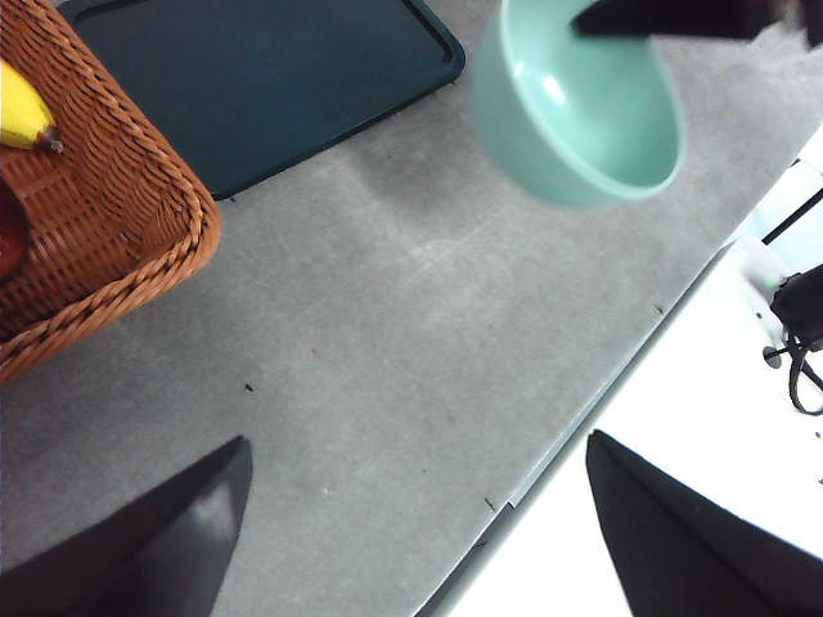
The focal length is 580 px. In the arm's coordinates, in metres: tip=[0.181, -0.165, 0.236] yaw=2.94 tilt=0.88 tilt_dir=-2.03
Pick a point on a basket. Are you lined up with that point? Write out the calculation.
Basket: at (104, 219)
Going straight down, the gripper lands at: (299, 550)
Gap right in the image ≈ -0.126 m
Gap up in the image ≈ 0.165 m
Image right, in the arm's axes = (cos(yaw), sin(yaw)) = (cos(2.94), sin(2.94)) = (-0.980, 0.200)
Image up, in the arm's axes = (-sin(yaw), cos(yaw)) = (-0.200, -0.980)
Move = gap right · image right + gap up · image up = -0.126 · (-0.980, 0.200) + 0.165 · (-0.200, -0.980) = (0.090, -0.187) m
New position = tip + move = (0.181, -0.165) + (0.090, -0.187) = (0.271, -0.352) m
Distance to move = √(0.090² + (-0.187)²) = 0.208 m
Lined up (within 0.02 m)? 0.208 ≥ 0.02, so no
